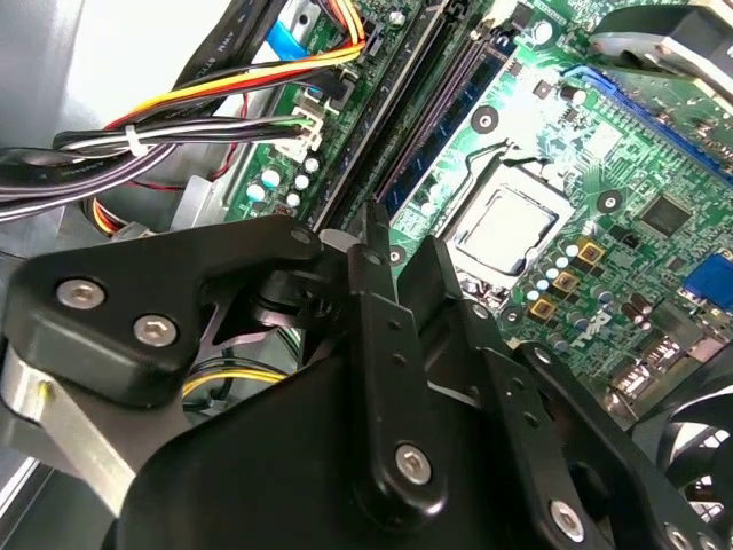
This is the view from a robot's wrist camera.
Q1. Tell me the distance from the viewpoint to the surface at [628, 314]. Tell me briefly.
A1. Approximately 24.5 cm.

Q2. Of the surface at [607, 463] and the surface at [577, 54], which one is farther from the camera? Tell me briefly.
A2. My answer is the surface at [577, 54].

Q3. Measured from the camera, is the surface at [77, 99] farther than the surface at [85, 408]?
A3. yes

Q4. How far away from the viewer does the surface at [486, 469] sit? Tell me briefly.
A4. The surface at [486, 469] sits about 7.9 cm away.

Q5. Judging from the image, how far is the surface at [486, 469] from the surface at [127, 371]? Tell me briefly.
A5. roughly 6.1 cm

Q6. Please report the distance between the lens and the surface at [127, 371]. Tell me briefly.
A6. That's 6.6 cm.

